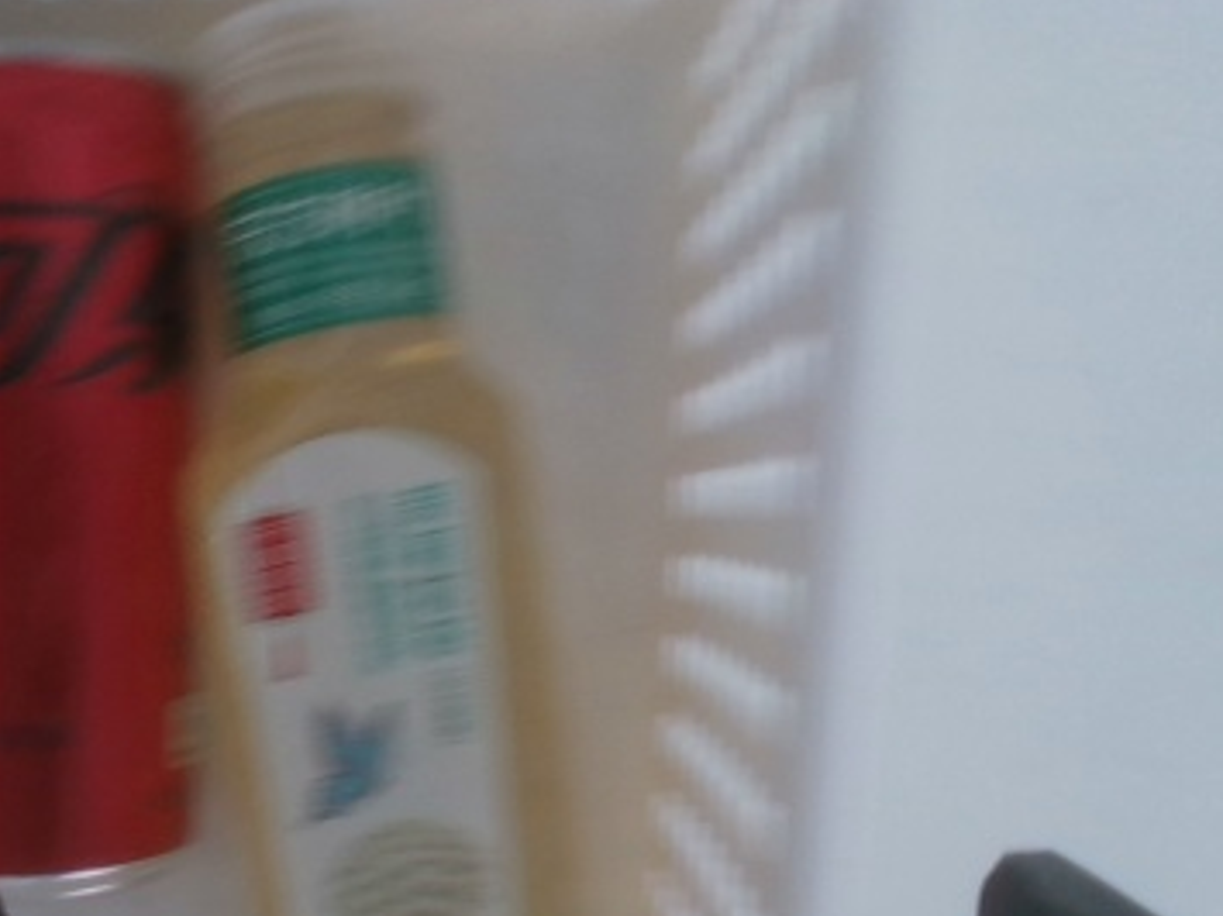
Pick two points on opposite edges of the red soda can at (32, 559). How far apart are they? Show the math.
True span ≈ 12.7 cm
Edge pixels: (32, 56), (32, 872)
Span in pixels = 872 - 56 = 816 px
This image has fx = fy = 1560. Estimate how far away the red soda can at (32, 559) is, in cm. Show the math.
Distance from the camera = focal length × true span / span in pixels = 1560 × 12.7 / 816 = 24.3 cm
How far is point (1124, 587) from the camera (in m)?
0.309
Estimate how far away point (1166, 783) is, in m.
0.309
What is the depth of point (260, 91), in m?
0.255
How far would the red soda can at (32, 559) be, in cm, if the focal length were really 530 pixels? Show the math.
Distance from the camera = focal length × true span / span in pixels = 530 × 12.7 / 816 = 8.2 cm
